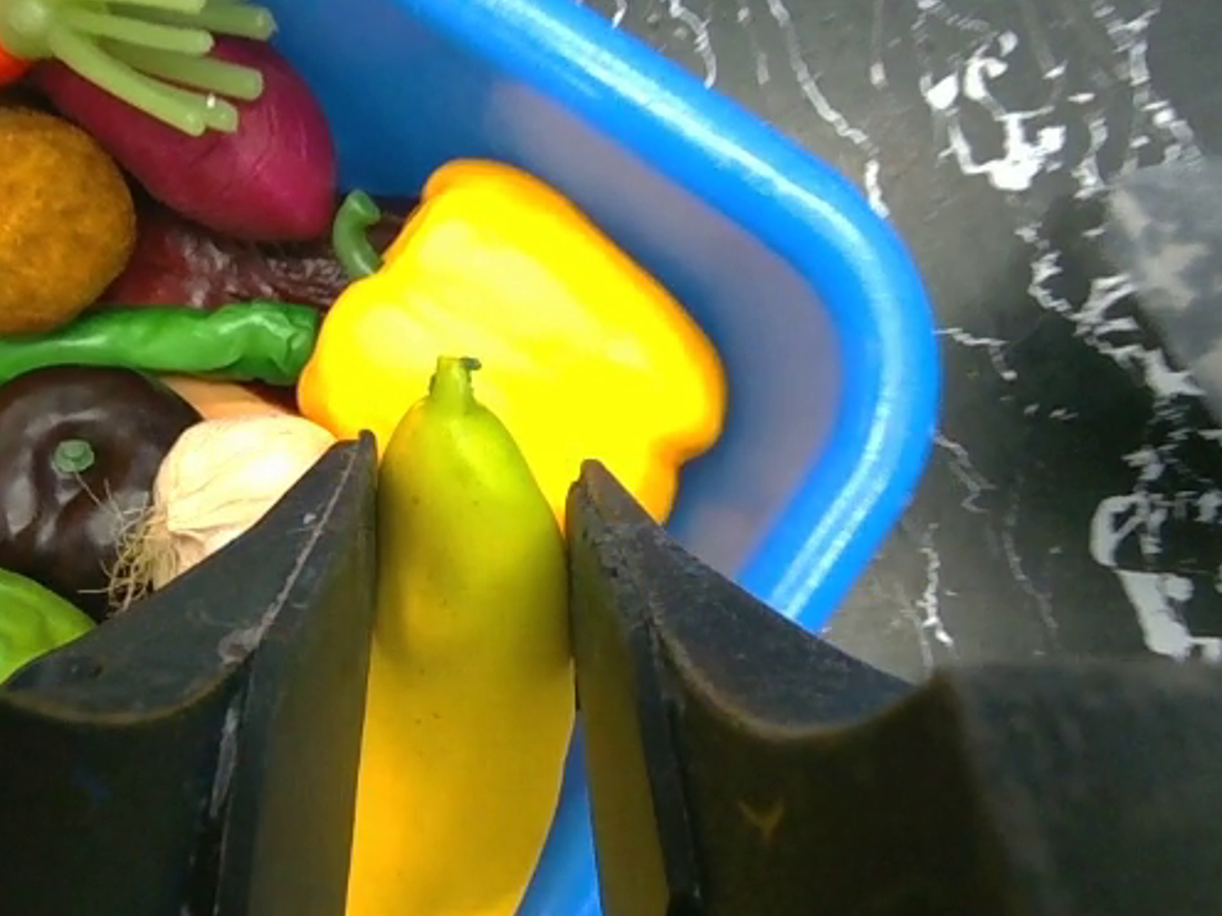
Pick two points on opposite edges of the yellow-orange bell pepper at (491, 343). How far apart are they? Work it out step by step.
Physical span ≈ 7.4 cm
Endpoints: (379, 269), (679, 469)
Apparent span = √((679 − 379)² + (469 − 269)²) = 361 px
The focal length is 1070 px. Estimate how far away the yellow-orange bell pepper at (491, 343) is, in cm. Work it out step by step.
Depth = focal length × physical span ÷ apparent span = 1070 × 7.4 ÷ 361 = 21.9 cm
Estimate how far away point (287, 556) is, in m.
0.102
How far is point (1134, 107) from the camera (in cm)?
30.7
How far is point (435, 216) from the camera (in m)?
0.209
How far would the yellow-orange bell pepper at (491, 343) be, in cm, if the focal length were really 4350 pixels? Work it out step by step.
Depth = focal length × physical span ÷ apparent span = 4350 × 7.4 ÷ 361 = 89.2 cm
